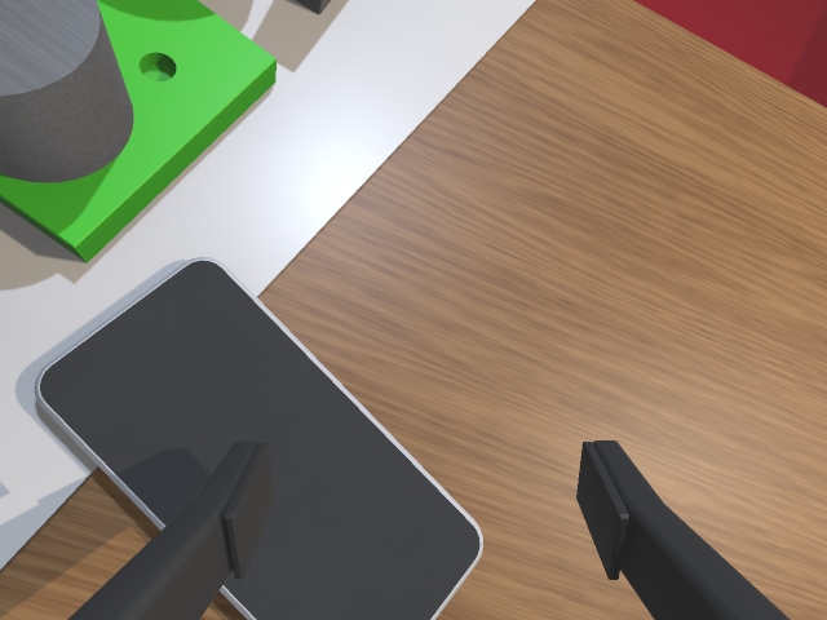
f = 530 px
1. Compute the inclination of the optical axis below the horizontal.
67 deg
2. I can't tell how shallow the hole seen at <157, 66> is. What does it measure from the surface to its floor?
0.6 centimeters
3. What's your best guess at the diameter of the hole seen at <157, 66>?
1.3 centimeters
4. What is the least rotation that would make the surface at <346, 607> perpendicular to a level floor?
90 deg
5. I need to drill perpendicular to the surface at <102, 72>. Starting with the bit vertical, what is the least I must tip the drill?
90 deg
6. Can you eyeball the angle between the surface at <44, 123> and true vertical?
0 deg
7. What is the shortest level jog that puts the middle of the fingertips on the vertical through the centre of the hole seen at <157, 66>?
16.3 centimeters
